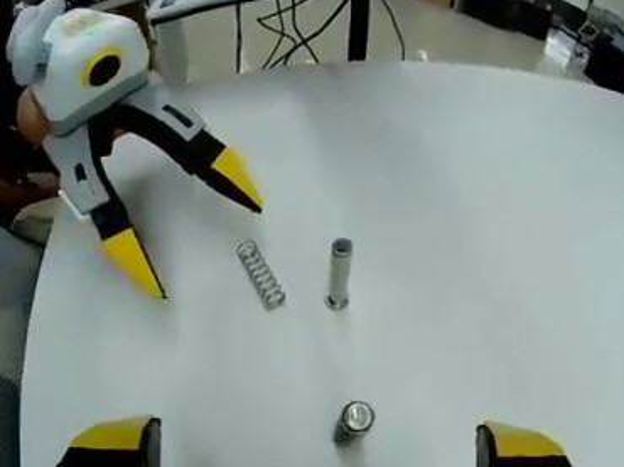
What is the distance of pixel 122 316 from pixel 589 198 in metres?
0.48

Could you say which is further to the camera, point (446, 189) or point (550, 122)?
point (550, 122)

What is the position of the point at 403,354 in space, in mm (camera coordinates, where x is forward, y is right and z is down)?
(210, 58, 75)

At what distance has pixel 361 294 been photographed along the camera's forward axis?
240mm

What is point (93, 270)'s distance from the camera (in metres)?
0.25

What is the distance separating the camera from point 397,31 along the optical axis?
2775 mm

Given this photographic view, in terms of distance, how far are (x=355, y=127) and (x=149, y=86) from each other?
0.729ft

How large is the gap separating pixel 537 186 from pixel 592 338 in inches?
6.87

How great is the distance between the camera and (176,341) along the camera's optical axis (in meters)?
0.21

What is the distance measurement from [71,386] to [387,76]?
51.0 centimetres

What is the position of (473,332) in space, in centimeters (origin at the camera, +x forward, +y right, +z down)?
(21.9, 11.0, 6.5)

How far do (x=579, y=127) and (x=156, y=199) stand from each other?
59.3 centimetres

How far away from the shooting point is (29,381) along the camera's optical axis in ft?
0.61

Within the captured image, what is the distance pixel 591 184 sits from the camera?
0.34m

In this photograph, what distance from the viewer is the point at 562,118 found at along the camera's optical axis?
17.36 inches

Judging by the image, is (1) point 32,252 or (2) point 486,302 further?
(1) point 32,252

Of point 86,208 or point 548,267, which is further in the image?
point 548,267

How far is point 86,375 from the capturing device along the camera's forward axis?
195mm

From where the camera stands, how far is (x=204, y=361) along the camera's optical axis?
20.7 cm

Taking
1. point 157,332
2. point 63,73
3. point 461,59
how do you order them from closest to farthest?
point 63,73 → point 157,332 → point 461,59

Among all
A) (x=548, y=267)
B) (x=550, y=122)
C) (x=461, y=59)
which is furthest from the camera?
(x=461, y=59)

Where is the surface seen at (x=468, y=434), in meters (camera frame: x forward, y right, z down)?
(0.174, 0.094, 0.117)

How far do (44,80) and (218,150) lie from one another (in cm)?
12.7
